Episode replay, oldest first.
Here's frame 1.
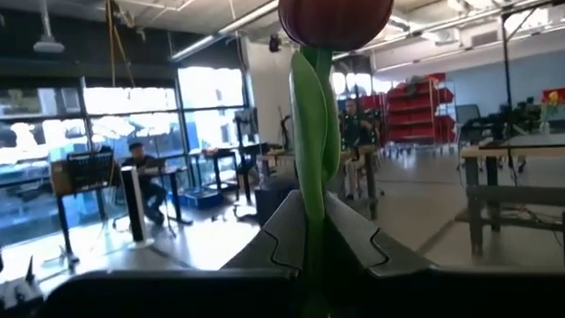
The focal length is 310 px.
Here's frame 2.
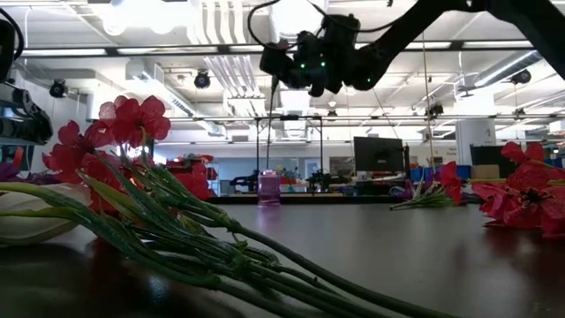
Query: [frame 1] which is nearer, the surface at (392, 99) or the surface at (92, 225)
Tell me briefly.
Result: Looks like the surface at (92, 225).
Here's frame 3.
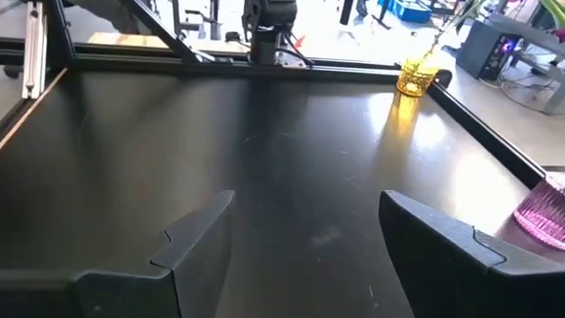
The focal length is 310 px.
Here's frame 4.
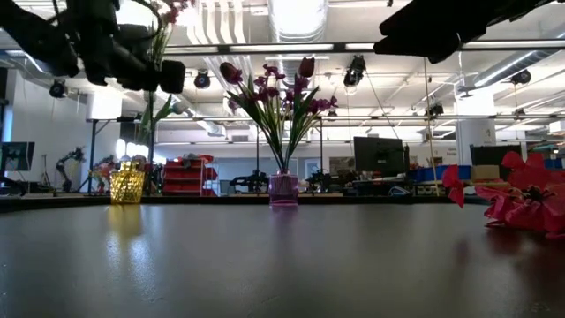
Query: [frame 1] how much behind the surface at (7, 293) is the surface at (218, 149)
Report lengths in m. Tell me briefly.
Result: 3.10 m farther.
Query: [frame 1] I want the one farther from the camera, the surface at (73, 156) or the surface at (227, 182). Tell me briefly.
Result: The surface at (227, 182).
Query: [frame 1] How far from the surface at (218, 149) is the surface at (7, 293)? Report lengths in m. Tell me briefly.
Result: Just about 3.25 m.
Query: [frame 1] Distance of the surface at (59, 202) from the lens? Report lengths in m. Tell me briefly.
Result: 3.18 m or so.
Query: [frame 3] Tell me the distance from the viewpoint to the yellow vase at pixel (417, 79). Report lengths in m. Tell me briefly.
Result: Close to 0.62 m.
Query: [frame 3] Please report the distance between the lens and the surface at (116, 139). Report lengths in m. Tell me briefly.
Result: Around 0.41 m.
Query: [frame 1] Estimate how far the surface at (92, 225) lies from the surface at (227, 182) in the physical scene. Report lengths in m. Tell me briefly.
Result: 1.91 m or so.
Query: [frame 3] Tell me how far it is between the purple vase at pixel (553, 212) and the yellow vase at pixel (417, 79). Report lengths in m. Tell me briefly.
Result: I'd say 0.35 m.
